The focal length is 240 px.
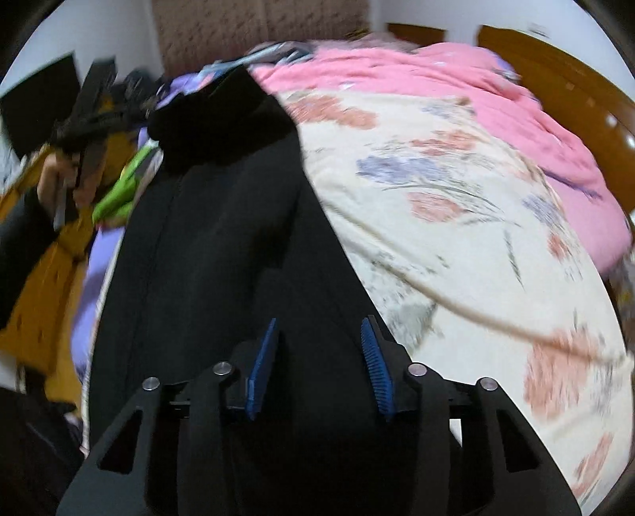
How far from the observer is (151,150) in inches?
18.73

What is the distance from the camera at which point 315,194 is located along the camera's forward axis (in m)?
0.211

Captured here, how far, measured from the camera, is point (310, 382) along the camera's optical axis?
12.2 centimetres

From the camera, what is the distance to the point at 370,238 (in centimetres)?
19.3

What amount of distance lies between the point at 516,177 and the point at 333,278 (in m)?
0.319

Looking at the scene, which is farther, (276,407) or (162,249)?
(162,249)

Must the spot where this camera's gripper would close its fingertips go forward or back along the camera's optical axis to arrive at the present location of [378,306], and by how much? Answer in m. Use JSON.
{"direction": "forward", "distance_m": 0.034}

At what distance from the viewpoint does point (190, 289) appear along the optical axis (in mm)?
157

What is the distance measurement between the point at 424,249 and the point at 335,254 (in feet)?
0.245

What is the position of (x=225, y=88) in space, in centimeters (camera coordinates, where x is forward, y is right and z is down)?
(21.3, -10.6, -20.0)

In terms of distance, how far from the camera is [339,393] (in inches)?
4.66

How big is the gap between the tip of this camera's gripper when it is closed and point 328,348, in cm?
1.3

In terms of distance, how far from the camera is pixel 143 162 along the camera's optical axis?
1.462 ft

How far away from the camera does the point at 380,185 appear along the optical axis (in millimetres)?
238

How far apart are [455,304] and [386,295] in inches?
2.06

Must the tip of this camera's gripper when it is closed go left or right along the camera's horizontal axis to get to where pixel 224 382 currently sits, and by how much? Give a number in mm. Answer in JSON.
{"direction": "left", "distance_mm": 32}

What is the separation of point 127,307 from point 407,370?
20.5 cm

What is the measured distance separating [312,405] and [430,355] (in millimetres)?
81

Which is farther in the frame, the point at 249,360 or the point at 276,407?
the point at 276,407

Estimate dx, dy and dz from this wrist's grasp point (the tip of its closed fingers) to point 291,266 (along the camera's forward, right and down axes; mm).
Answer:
(37, -20, -34)

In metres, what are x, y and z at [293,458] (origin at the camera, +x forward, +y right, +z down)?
(0.096, -0.013, 0.100)

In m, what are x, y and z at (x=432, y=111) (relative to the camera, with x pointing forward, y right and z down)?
(0.346, 0.206, -0.275)

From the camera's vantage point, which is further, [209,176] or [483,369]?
[209,176]

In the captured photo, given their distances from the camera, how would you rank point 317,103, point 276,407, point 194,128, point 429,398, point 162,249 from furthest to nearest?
point 317,103, point 194,128, point 162,249, point 276,407, point 429,398

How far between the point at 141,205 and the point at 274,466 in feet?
0.908

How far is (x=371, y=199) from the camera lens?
223mm

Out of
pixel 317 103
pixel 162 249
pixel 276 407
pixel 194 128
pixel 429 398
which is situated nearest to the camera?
pixel 429 398
